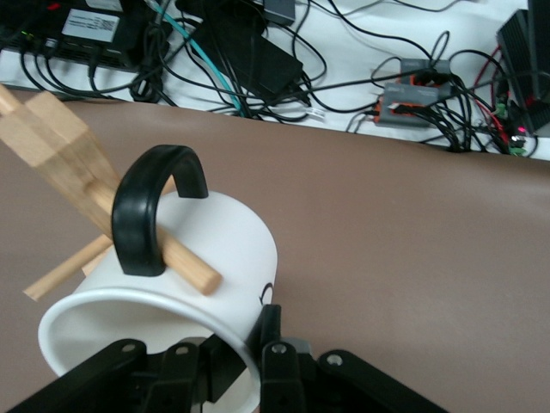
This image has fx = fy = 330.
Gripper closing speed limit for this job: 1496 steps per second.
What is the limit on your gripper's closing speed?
1496 steps per second
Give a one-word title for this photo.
Mug
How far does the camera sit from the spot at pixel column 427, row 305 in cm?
47.1
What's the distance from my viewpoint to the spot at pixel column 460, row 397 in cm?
43.6
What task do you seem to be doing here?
Hanging a mug on a wooden rack
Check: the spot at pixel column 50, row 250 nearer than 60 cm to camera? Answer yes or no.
yes
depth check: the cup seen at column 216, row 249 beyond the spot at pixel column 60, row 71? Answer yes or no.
no
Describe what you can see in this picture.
A white mug with a black handle is tipped over by a black gripper next to a wooden peg stand on a brown surface, with tangled cables and electronics behind.
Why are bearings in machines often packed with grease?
Grease reduces friction and wear between the moving parts.
